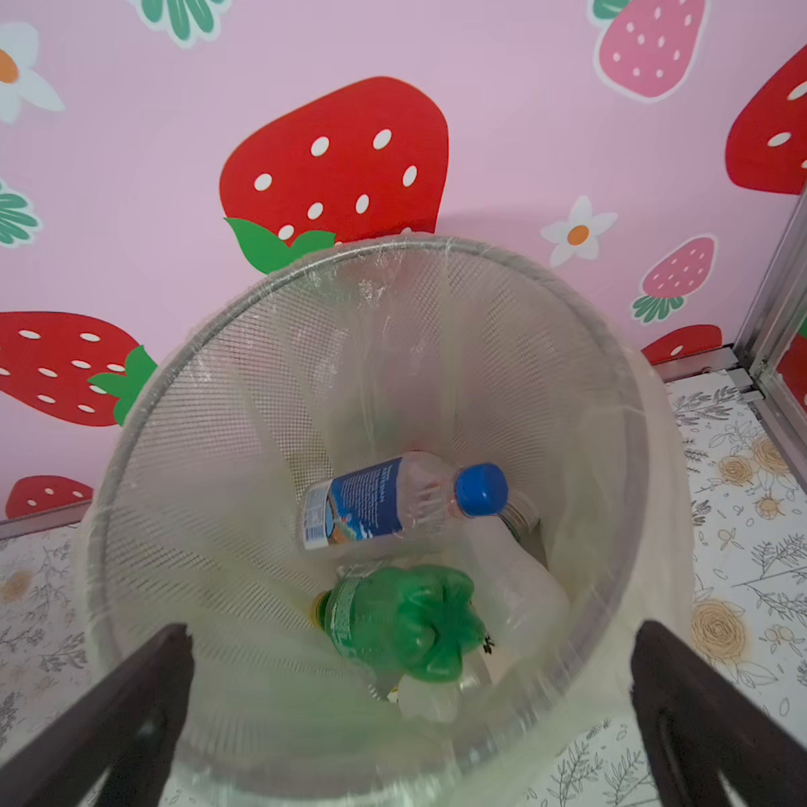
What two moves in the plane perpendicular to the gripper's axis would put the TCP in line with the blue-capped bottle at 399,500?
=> left: 10 millimeters, down: 95 millimeters
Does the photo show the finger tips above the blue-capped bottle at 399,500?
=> no
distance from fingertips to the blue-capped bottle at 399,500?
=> 192 millimeters
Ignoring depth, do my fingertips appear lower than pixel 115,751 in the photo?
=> no
